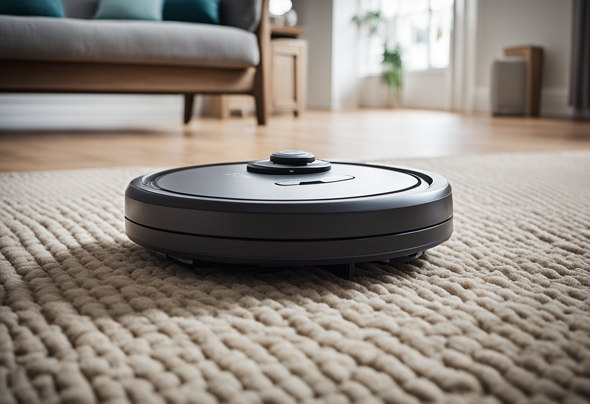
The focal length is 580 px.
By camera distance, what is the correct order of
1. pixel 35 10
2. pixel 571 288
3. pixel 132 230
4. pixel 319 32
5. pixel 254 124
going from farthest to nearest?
pixel 319 32 > pixel 254 124 > pixel 35 10 > pixel 132 230 > pixel 571 288

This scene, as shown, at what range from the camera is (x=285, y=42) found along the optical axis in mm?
4078

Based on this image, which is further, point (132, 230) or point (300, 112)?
point (300, 112)

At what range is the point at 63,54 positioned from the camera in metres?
2.10

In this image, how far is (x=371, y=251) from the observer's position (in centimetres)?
44

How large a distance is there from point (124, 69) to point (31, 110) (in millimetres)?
1629

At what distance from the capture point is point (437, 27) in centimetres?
564

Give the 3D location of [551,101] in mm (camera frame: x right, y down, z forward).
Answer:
(1946, -764, 4398)

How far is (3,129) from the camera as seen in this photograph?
279 centimetres

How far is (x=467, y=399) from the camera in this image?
0.89ft

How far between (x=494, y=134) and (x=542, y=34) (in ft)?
8.30

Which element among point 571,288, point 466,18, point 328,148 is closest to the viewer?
point 571,288

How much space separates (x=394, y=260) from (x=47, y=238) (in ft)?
1.16

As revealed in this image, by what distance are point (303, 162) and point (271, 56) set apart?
3.55m

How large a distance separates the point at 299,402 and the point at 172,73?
7.38ft

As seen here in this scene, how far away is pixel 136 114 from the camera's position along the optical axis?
3986mm

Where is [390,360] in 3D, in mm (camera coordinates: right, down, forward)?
(51, 85, 312)

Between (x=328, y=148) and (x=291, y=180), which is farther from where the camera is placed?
(x=328, y=148)

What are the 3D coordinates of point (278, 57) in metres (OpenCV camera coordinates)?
(-0.11, -1.00, 4.02)

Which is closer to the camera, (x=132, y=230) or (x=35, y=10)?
(x=132, y=230)

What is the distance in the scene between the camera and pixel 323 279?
458mm

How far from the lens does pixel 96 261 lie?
509 mm

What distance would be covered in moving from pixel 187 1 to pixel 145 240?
2.42 metres
